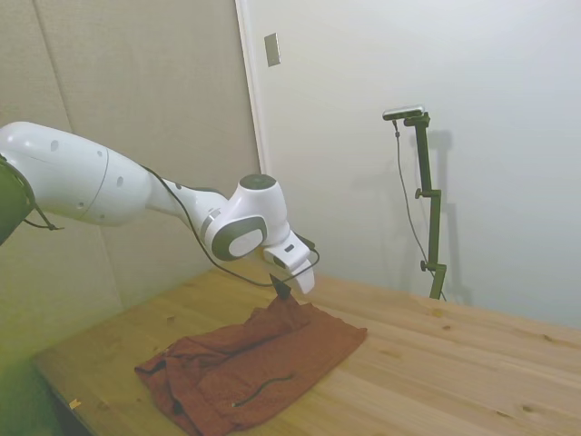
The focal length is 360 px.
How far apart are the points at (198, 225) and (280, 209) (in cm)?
15.8
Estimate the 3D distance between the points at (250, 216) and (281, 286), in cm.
25.0
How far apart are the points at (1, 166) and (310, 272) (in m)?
0.526
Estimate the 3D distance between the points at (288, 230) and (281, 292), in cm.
19.6
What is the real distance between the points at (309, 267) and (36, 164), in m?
0.490
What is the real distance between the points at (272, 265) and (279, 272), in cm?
2.1
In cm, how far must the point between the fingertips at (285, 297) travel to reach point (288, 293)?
2.2
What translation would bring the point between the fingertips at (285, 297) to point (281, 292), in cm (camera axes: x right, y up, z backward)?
-0.8, 1.7, 2.9
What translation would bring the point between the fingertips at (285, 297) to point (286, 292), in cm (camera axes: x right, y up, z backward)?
0.3, 2.0, 3.0
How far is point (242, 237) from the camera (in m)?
0.639
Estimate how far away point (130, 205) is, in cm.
49.2
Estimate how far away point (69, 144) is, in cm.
44.0
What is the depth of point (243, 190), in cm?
64.9
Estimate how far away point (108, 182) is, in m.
0.462
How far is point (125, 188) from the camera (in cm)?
48.0
